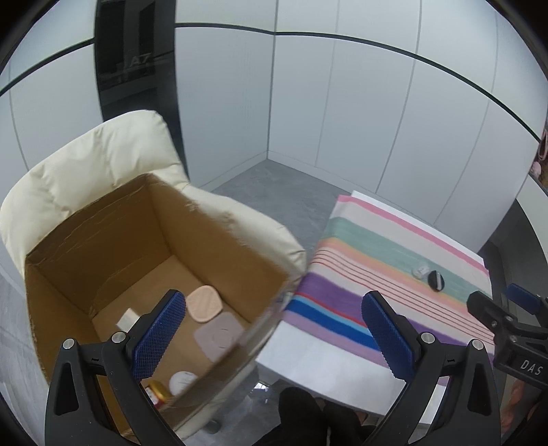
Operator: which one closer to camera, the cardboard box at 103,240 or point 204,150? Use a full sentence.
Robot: When the cardboard box at 103,240 and point 204,150 are compared by distance to the camera, the closer is the cardboard box at 103,240.
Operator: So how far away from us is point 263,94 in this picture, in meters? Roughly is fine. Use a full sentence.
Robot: Along the camera's viewing axis, point 263,94 is 1.23m out.
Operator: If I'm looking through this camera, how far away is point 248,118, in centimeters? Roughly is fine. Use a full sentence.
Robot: The estimated depth of point 248,118 from the camera is 126cm.
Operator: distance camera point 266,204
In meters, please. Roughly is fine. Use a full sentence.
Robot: Point 266,204 sits 1.26m from the camera.
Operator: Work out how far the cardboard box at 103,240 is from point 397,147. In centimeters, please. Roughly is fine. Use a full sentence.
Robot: The straight-line distance between the cardboard box at 103,240 and point 397,147 is 136cm.
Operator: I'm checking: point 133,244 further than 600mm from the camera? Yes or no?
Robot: no
